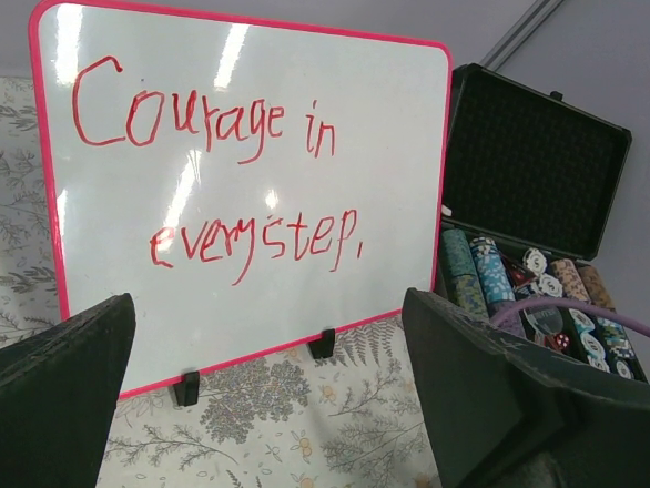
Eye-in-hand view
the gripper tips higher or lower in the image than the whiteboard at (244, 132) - lower
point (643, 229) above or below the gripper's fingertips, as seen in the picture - above
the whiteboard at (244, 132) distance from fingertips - 10.8 inches
